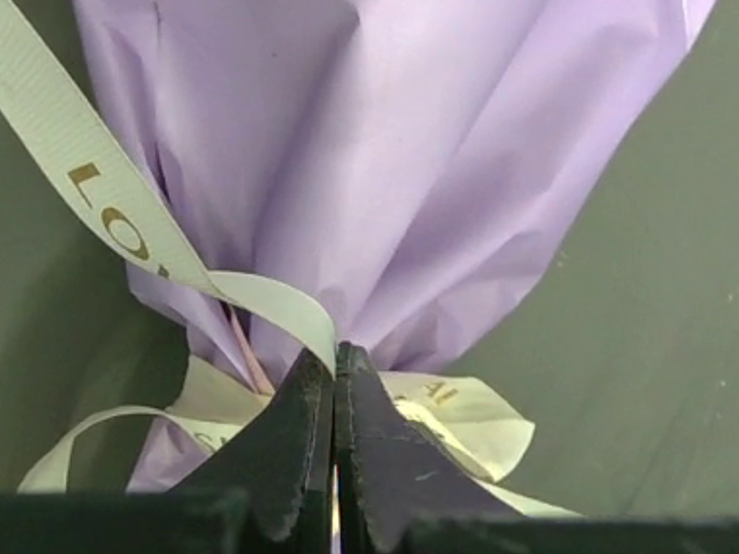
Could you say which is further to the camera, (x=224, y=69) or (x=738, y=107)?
(x=738, y=107)

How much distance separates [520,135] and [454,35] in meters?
0.07

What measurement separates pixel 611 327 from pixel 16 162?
31.5 centimetres

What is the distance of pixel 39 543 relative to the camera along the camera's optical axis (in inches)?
1.28

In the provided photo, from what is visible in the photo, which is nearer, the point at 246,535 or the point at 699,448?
the point at 246,535

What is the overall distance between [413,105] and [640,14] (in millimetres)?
112

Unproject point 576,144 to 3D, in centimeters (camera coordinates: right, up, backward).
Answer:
(7.3, 4.7, -27.2)

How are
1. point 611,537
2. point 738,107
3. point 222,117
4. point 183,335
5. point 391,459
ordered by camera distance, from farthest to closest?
point 738,107 > point 183,335 > point 222,117 > point 391,459 > point 611,537

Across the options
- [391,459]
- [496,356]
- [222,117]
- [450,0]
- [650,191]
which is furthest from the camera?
[650,191]

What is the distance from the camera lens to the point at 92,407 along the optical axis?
0.27 meters

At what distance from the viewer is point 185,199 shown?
227 millimetres

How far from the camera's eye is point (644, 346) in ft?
1.45

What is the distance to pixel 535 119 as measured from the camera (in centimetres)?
26.4

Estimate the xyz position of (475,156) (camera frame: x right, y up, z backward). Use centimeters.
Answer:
(3.6, 4.1, -26.0)

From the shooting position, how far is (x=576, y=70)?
0.863 feet

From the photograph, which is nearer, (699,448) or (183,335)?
(183,335)

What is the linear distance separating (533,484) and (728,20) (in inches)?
11.86

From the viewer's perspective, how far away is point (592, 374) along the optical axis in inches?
16.50

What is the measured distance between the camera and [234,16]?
0.20 m

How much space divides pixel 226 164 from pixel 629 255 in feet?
0.92

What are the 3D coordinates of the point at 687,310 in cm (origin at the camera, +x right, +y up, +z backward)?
(19.0, -2.0, -46.3)

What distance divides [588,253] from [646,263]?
0.05m

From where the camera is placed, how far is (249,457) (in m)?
0.09
